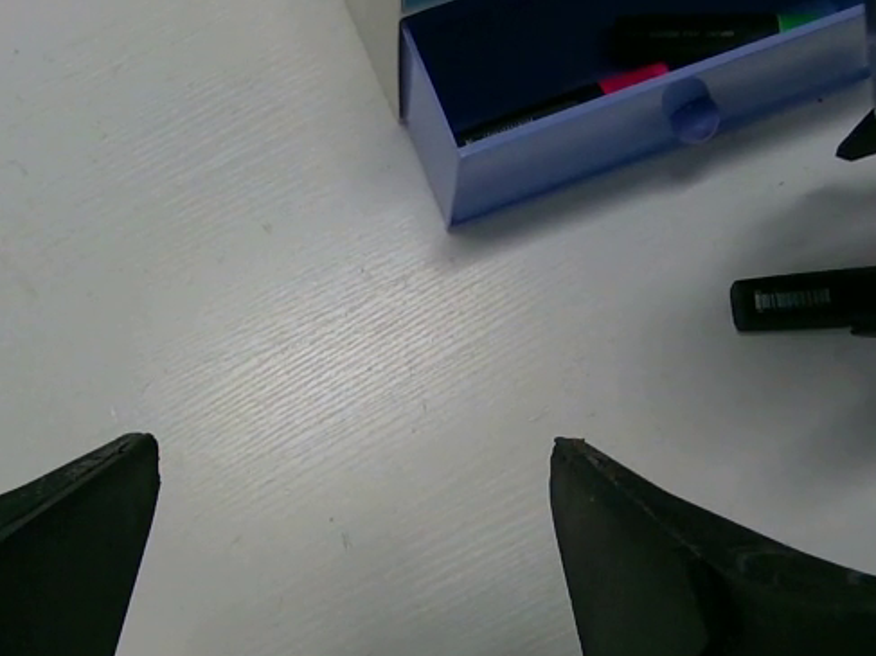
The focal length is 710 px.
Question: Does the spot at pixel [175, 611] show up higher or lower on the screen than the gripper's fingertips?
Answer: lower

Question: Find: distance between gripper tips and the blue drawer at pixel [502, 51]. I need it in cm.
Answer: 27.4 centimeters

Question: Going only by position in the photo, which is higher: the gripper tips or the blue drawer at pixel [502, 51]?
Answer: the blue drawer at pixel [502, 51]

